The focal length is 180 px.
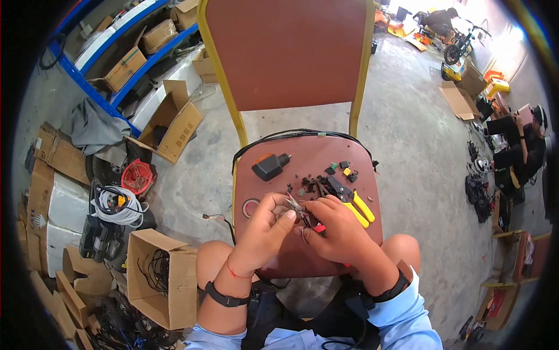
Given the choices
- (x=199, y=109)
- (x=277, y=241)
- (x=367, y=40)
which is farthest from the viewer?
(x=199, y=109)

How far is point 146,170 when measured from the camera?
95.9 centimetres

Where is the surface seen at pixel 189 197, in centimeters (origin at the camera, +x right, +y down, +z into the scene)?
(-55.5, 11.3, 94.9)

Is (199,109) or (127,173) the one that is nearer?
(127,173)

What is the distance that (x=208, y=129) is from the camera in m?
1.092

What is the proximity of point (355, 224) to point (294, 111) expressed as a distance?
955 mm

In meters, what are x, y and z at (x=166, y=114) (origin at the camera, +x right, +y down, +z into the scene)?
(-0.830, -0.447, 1.007)

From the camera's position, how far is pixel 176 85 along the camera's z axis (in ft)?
2.863

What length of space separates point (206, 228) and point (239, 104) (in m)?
0.674

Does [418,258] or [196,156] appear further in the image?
[196,156]

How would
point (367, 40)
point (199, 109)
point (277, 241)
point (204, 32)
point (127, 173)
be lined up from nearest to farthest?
point (277, 241) → point (204, 32) → point (367, 40) → point (127, 173) → point (199, 109)

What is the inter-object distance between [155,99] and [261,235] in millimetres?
1323

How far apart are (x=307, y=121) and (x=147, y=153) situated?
1141 millimetres

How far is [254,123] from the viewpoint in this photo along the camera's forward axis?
1067mm

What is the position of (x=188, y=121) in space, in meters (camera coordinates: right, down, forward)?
(-0.622, -0.365, 1.005)

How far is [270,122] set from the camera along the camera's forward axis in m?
1.060

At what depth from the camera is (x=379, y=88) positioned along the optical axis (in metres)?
1.078

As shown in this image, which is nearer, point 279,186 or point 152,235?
point 279,186

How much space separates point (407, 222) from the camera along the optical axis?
0.801 metres

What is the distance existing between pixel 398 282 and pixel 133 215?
104.4cm

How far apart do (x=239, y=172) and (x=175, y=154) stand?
788 millimetres

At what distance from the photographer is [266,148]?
0.507 metres

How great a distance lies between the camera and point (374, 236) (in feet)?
1.285
